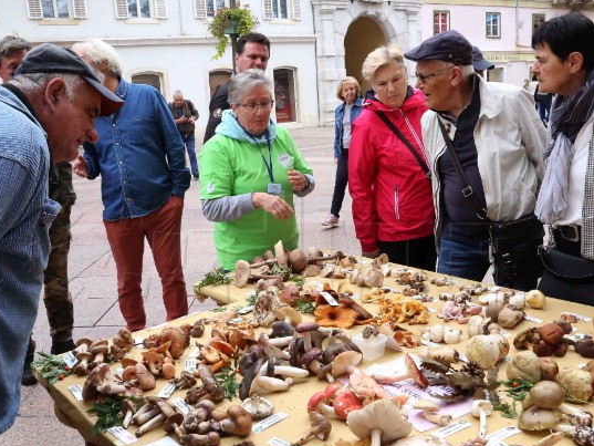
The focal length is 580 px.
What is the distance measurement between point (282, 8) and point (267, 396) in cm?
2252

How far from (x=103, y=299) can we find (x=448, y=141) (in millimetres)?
3531

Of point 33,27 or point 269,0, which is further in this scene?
point 269,0

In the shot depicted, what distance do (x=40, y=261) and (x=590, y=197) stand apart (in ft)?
6.96

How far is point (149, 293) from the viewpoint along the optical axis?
5.27 m

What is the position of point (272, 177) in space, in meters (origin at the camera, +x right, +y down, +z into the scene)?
(-0.14, -0.25, 3.25)

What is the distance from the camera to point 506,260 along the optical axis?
289 centimetres

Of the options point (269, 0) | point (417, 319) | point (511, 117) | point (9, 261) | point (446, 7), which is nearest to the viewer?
point (9, 261)

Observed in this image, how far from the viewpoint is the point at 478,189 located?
2979 millimetres

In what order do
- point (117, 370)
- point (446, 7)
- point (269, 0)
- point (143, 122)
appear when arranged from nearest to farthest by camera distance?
point (117, 370)
point (143, 122)
point (269, 0)
point (446, 7)

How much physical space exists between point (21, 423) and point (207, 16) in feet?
65.2

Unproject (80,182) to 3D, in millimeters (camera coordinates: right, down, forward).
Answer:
(-4808, -909, 12722)

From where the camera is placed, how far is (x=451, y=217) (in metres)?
3.11

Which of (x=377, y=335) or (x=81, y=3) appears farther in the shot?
(x=81, y=3)

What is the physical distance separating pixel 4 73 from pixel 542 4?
31.0 metres

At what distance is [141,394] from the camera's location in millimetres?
1816

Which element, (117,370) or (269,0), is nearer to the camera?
(117,370)

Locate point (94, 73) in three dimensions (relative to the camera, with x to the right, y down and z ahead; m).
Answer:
(-0.55, -0.41, 1.58)

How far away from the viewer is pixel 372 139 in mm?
3363

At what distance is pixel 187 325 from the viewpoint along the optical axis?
236 cm

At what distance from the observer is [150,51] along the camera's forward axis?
2015 cm

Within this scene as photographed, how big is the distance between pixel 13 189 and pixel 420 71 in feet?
6.97

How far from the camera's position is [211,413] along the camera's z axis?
165cm
